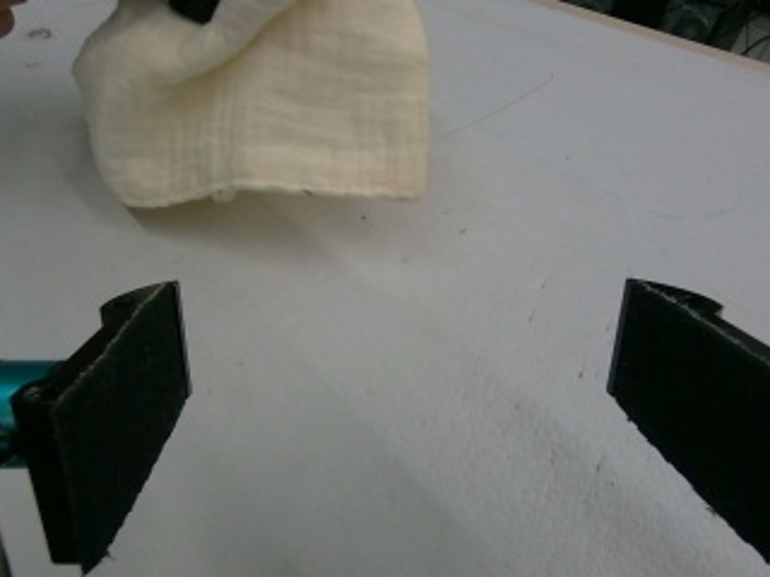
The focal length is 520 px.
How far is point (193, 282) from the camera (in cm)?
20.6
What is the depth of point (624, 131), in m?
0.290
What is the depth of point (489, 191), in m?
0.249
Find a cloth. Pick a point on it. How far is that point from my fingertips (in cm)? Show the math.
Where the fingertips would meet: at (384, 328), depth: about 11.2 cm
Cloth: at (280, 102), depth: about 20.5 cm
Ahead = object depth - fingertip depth = 20.5 - 11.2 = 9.3 cm
Right of the fingertips: about -3.3 cm
Down from the fingertips: about -8.2 cm
Straight-line distance = sqrt(ahead^2 + right^2 + down^2) = sqrt(9.3^2 + (-3.3)^2 + (-8.2)^2) = 12.8 cm
